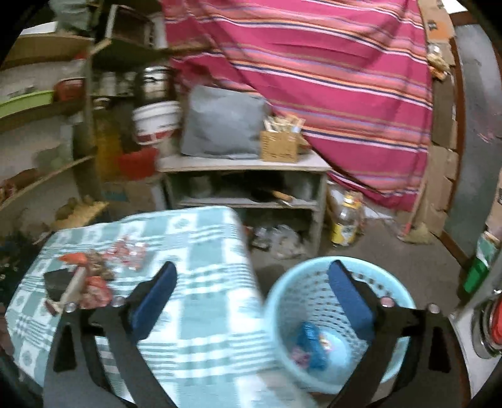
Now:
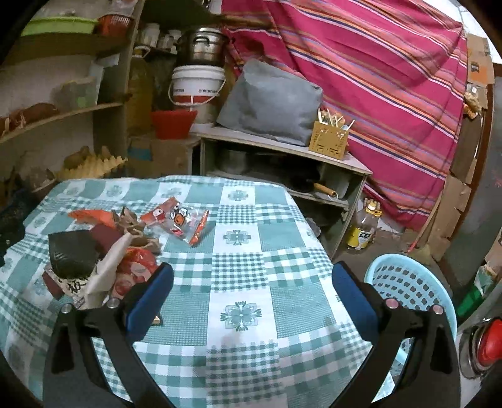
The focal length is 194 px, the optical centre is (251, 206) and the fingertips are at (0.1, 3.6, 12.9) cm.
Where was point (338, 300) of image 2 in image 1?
[242, 311]
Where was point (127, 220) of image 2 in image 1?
[92, 258]
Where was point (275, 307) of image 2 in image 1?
[182, 316]
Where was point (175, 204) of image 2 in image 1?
[124, 241]
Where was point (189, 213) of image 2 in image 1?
[134, 247]
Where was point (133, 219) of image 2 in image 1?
[96, 257]
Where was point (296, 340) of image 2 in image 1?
[191, 343]
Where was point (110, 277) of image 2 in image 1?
[75, 295]
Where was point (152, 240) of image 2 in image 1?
[108, 271]
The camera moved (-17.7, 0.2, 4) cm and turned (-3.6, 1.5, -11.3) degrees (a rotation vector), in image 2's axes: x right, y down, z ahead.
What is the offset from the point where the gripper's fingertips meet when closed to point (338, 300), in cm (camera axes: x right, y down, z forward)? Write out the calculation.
Match in image 1: (242, 311)
Lens distortion: too large to triangulate
Estimated depth ≈ 23.2 cm
Right of the camera ≈ 12.4 cm
Down from the camera ≈ 13.5 cm
Offset = (right, down, depth) - fingertips = (12.4, 13.5, 23.2) - (0.1, 3.6, 12.9) = (12.3, 9.9, 10.3) cm
If I closed now, would that point be between the fingertips? no
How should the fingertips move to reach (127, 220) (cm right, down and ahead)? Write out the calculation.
Match in image 1: (92, 258)
Lens distortion: too large to triangulate
Estimated depth ≈ 27.5 cm
Right of the camera ≈ -20.8 cm
Down from the camera ≈ 2.4 cm
Offset = (right, down, depth) - fingertips = (-20.8, 2.4, 27.5) - (0.1, 3.6, 12.9) = (-20.9, -1.2, 14.6) cm
If I closed now, would that point be between the fingertips? no
